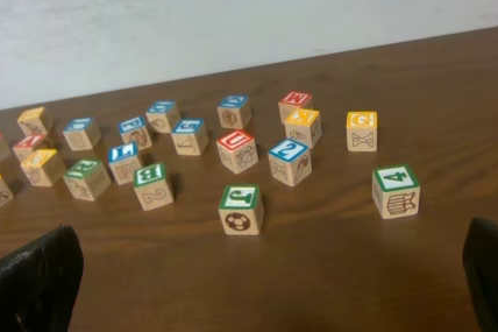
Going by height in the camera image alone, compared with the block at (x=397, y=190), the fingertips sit lower.
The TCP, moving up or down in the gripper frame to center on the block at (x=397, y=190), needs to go 10.2 cm down.
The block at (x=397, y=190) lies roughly 22.9 cm from the fingertips.
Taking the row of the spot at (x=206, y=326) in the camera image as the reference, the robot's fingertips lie above it.
